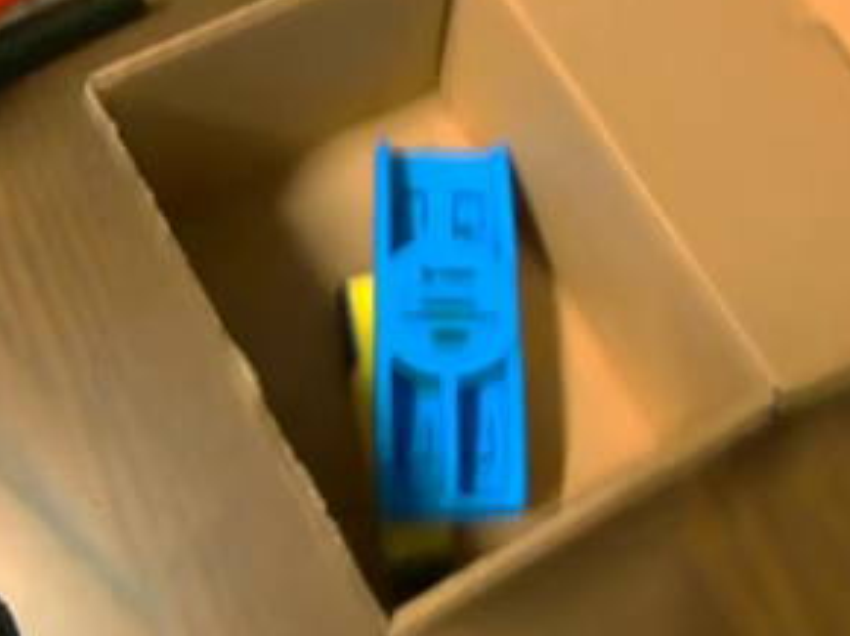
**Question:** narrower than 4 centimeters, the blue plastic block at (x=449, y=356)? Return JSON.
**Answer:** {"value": false}

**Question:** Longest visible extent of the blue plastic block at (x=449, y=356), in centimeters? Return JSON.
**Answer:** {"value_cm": 14.5}

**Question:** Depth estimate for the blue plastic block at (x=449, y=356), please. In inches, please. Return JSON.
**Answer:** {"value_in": 13.3}

